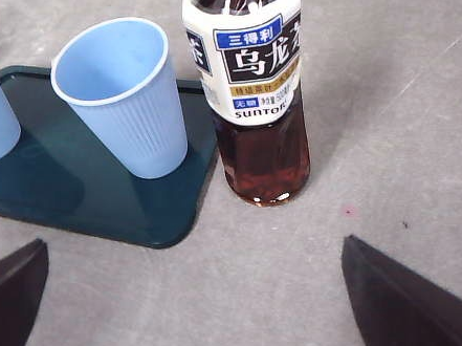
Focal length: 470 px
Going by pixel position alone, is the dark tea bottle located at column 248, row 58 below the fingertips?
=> No.
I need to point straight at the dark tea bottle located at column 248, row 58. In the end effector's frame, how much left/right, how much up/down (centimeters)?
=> To line the gripper up with the dark tea bottle located at column 248, row 58 in its own frame, it should move 2.6 cm right and 2.5 cm up.
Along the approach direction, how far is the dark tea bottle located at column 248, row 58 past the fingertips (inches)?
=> That'd be 5.1 in.
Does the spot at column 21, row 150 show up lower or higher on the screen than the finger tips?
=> In the photo, the spot at column 21, row 150 appears higher than the finger tips.
